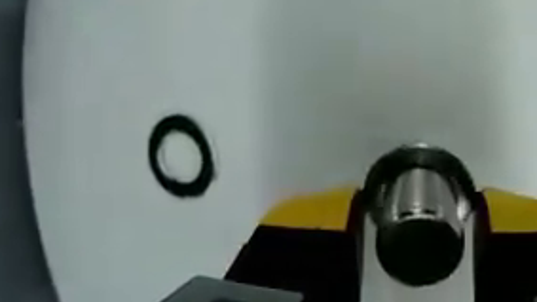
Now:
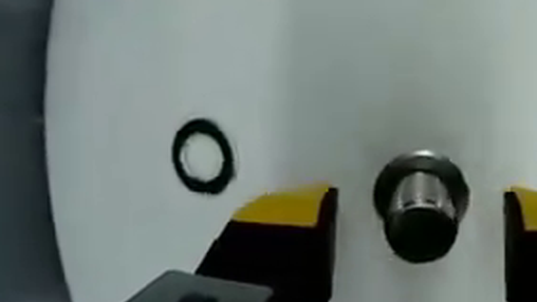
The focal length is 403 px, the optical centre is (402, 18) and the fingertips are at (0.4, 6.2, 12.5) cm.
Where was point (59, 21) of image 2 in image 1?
[36, 19]
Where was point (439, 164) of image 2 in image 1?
[439, 158]
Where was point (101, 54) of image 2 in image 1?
[79, 49]
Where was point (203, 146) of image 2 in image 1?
[180, 145]
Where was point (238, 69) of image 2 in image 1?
[216, 59]
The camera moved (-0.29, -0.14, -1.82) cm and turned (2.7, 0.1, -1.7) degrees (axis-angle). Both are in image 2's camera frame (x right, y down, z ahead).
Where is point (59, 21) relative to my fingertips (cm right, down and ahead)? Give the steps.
Match in image 1: (36, 19)
Lens distortion: too large to triangulate
Depth: about 18.1 cm
Right of the camera: about -21.0 cm
Down from the camera: about 0.2 cm
Offset = (right, down, depth) - fingertips = (-21.0, 0.2, 18.1) - (0.4, 6.2, 12.5) = (-21.4, -6.0, 5.6) cm
Between the fingers? no
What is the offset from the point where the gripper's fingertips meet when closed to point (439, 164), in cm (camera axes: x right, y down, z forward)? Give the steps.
Match in image 1: (439, 158)
Lens distortion: too large to triangulate
Depth: about 14.2 cm
Right of the camera: about 1.4 cm
Down from the camera: about 5.4 cm
Offset = (right, down, depth) - fingertips = (1.4, 5.4, 14.2) - (0.4, 6.2, 12.5) = (1.0, -0.8, 1.7) cm
Between the fingers? no
